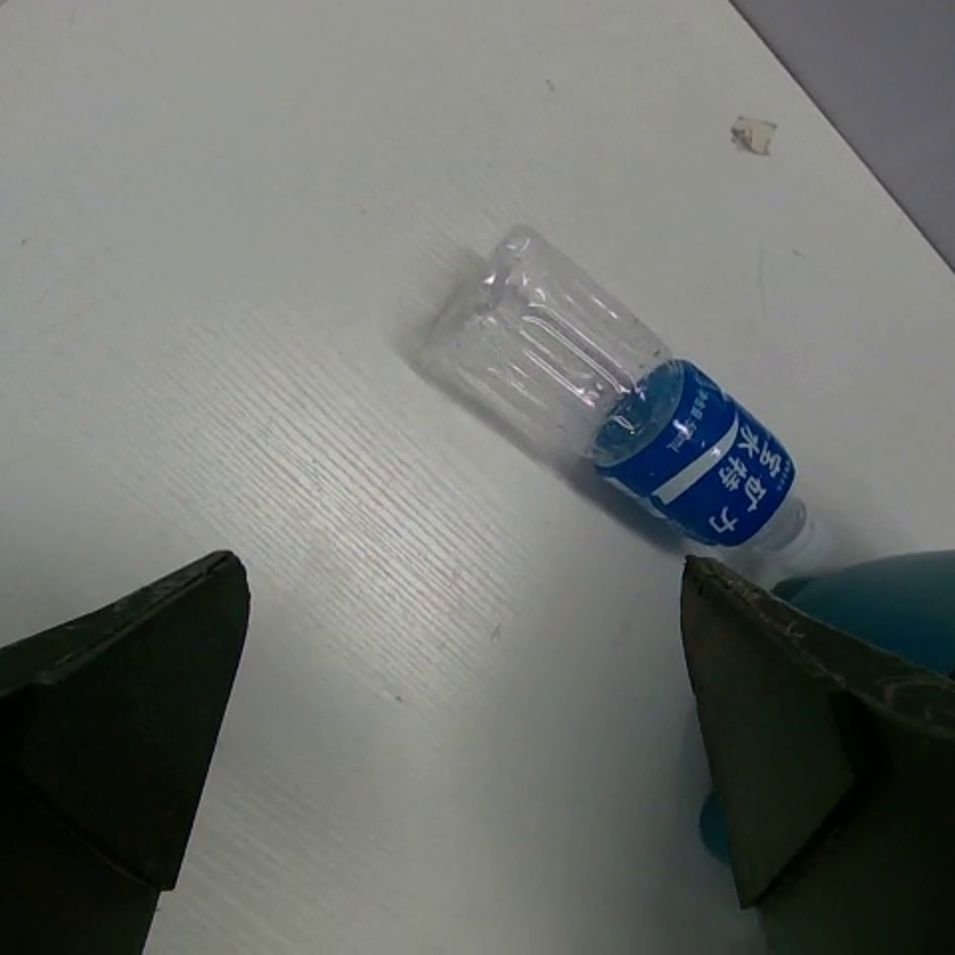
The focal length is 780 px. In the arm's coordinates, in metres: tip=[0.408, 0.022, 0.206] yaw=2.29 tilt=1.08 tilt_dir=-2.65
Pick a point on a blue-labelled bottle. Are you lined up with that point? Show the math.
Blue-labelled bottle: at (536, 343)
Going straight down, the gripper lands at: (296, 588)
Gap right in the picture ~ 0.106 m
Gap up in the picture ~ 0.116 m
Picture right, in the arm's axes = (cos(yaw), sin(yaw)) = (cos(2.29), sin(2.29)) = (-0.659, 0.752)
Picture up, in the arm's axes = (-sin(yaw), cos(yaw)) = (-0.752, -0.659)
Move = gap right * picture right + gap up * picture up = 0.106 * (-0.659, 0.752) + 0.116 * (-0.752, -0.659) = (-0.157, 0.003) m
New position = tip + move = (0.408, 0.022) + (-0.157, 0.003) = (0.251, 0.025) m
Length of the move = sqrt((-0.157)**2 + 0.003**2) = 0.157 m
Lined up (within 0.02 m)? 0.157 >= 0.02, so no
